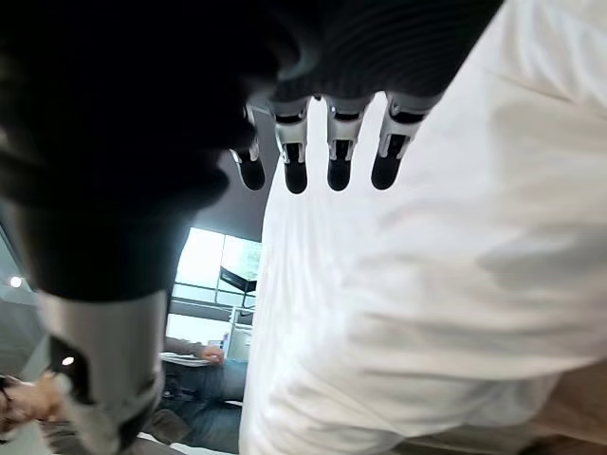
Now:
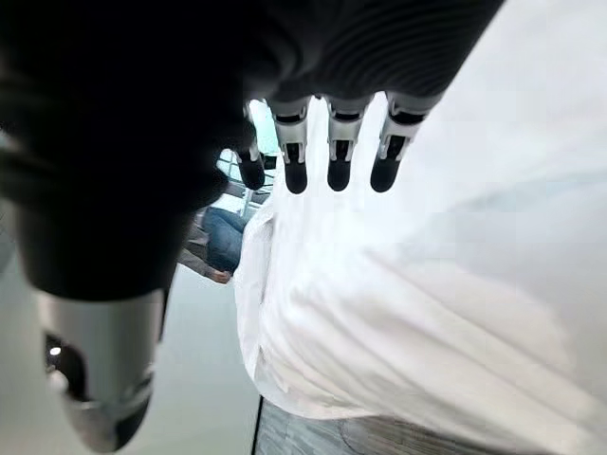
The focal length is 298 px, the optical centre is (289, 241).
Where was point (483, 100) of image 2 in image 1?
[325, 269]
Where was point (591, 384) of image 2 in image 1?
[353, 386]
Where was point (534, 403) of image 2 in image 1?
[352, 404]
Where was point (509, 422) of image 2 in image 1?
[354, 420]
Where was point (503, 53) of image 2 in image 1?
[327, 250]
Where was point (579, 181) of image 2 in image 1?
[337, 310]
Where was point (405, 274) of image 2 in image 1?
[308, 356]
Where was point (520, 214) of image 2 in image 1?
[329, 323]
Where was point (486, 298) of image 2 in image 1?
[326, 360]
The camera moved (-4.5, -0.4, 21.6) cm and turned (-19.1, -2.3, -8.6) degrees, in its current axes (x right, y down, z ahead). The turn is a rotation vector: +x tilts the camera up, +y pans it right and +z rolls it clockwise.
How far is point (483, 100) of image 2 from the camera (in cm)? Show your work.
Match in image 1: (325, 269)
Lens distortion: small
Corrected for the turn = (325, 269) rotated by (19.1, 2.3, 8.6) degrees = (341, 175)
Disparity in x = 341 − 483 = -142 px
Pixels from centre = 341 − 289 = 52 px
Depth = (focal length × move right − pixels from centre × move ahead) / disparity = (298 × (-4.5) − 52 × 21.6) / (-142) = (-1341 − 1123.2) / (-142) = -2464.2 / (-142) = 17.4 cm
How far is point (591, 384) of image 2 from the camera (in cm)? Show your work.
Match in image 1: (353, 386)
Lens distortion: small
Corrected for the turn = (353, 386) rotated by (19.1, 2.3, 8.6) degrees = (345, 286)
Disparity in x = 345 − 591 = -246 px
Pixels from centre = 345 − 289 = 56 px
Depth = (focal length × move right − pixels from centre × move ahead) / disparity = (298 × (-4.5) − 56 × 21.6) / (-246) = (-1341 − 1209.6) / (-246) = -2550.6 / (-246) = 10.4 cm
